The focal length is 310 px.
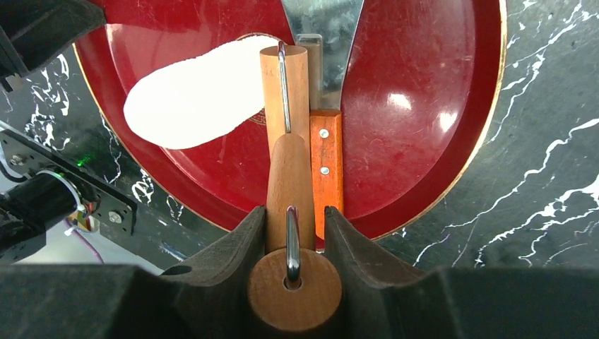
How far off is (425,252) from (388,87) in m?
0.156

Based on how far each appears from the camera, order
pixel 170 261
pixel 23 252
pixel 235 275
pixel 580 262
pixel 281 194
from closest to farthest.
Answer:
pixel 235 275 → pixel 281 194 → pixel 580 262 → pixel 23 252 → pixel 170 261

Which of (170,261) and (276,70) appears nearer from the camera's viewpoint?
(276,70)

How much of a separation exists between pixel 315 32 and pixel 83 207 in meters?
0.378

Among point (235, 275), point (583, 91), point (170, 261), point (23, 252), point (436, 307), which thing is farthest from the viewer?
point (170, 261)

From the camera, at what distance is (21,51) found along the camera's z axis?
0.625ft

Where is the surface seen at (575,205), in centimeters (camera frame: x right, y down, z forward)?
(19.0, 2.3, 20.9)

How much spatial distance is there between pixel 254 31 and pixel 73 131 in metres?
0.265

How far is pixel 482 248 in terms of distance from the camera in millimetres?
252

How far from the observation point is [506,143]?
0.201 m

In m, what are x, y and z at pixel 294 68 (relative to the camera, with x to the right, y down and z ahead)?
(-0.003, -0.064, 0.189)

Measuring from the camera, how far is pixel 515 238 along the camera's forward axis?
0.237 meters

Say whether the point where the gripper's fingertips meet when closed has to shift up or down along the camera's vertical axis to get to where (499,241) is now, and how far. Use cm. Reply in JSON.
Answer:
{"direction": "down", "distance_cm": 3.8}

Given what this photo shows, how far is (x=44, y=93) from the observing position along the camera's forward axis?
1.059 ft

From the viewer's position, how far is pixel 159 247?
0.417 meters

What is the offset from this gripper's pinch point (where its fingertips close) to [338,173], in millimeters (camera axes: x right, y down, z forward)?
(38, -17, 86)

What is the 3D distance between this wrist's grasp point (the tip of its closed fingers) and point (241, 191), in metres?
0.162

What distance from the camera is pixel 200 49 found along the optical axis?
9.22 inches

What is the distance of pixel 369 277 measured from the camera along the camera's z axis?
6.6 cm

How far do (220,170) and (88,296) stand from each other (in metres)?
0.272

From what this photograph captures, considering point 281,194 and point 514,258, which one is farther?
point 514,258

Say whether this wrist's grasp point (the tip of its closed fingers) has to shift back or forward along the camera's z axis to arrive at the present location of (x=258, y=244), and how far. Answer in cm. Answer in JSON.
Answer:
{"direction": "back", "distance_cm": 2.8}

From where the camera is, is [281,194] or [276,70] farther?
[276,70]

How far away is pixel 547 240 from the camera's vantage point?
22.9 centimetres

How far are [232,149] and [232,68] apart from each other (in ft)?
0.247

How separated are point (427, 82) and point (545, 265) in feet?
0.595

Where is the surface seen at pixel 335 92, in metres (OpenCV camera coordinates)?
(0.025, -0.056, 0.214)
